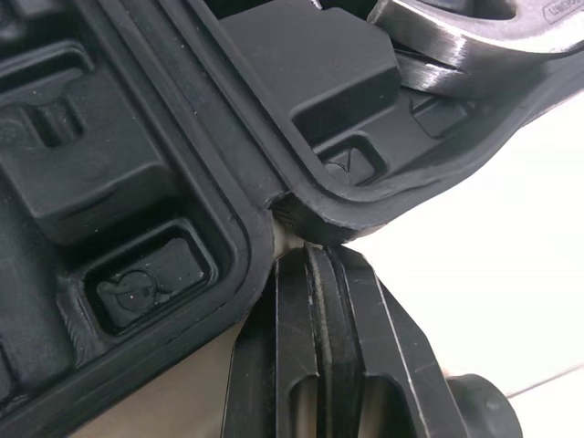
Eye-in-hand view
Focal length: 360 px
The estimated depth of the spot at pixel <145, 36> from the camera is 0.09 m.
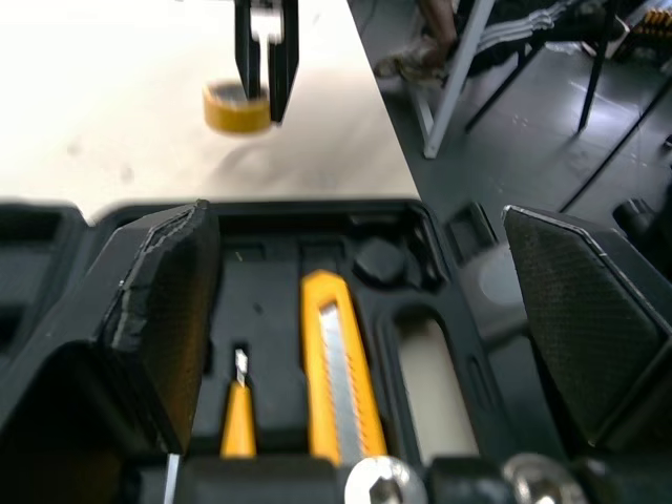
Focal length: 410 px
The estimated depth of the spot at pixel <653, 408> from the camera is 0.06 m.
